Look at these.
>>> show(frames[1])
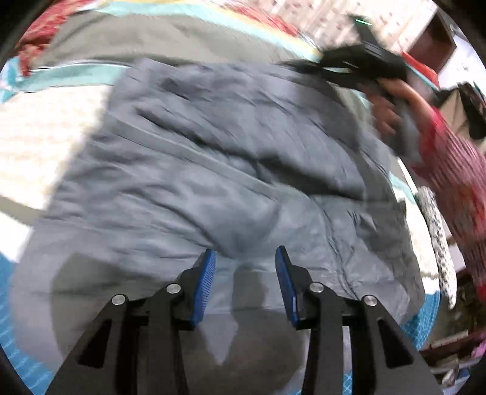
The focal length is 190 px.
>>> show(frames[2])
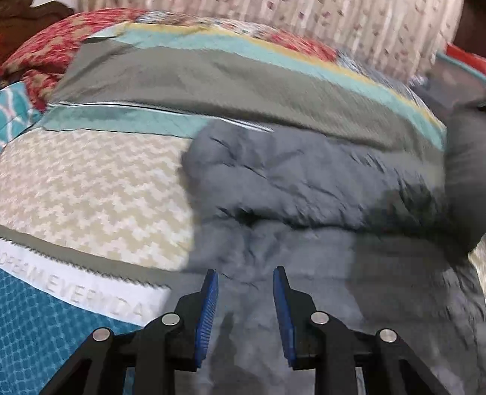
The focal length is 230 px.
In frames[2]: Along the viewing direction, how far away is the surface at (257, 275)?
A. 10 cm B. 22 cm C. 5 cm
B.
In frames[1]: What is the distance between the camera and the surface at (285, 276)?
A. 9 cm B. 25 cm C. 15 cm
A.
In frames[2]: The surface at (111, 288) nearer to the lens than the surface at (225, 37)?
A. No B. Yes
B.
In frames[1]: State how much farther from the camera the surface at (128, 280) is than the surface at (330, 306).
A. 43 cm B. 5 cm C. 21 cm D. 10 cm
B.
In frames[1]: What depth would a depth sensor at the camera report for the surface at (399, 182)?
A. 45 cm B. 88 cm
A.
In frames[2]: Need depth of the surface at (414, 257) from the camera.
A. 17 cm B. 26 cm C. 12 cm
B.
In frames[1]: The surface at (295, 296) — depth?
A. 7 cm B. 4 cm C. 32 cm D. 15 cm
A.
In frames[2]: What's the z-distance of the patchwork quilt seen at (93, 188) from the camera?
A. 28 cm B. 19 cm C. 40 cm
A.
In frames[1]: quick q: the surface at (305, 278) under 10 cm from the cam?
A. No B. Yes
B.
